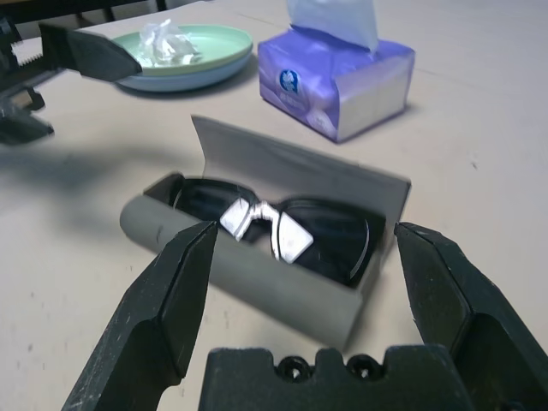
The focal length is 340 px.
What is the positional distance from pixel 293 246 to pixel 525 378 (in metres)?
0.13

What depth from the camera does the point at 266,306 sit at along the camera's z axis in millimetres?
176

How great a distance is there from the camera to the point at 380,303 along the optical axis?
184mm

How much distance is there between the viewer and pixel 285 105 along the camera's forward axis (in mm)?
332

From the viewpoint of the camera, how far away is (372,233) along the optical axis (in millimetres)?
194

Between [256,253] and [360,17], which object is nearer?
[256,253]

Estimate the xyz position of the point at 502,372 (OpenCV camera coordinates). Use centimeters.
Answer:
(4.9, 3.6, 7.0)

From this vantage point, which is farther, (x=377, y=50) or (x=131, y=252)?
(x=377, y=50)

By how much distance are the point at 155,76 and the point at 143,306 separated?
33.3 centimetres

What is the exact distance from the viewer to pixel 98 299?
7.34 inches

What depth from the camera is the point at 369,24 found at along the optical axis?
0.861ft

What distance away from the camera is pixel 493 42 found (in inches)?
19.74

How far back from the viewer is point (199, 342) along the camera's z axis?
16.8cm

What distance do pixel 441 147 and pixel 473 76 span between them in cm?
18.2

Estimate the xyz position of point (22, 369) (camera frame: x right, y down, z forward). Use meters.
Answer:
(-0.118, 0.079, 0.158)

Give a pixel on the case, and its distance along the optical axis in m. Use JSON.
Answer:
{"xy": [282, 171], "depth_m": 0.224}

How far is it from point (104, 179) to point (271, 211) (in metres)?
0.15
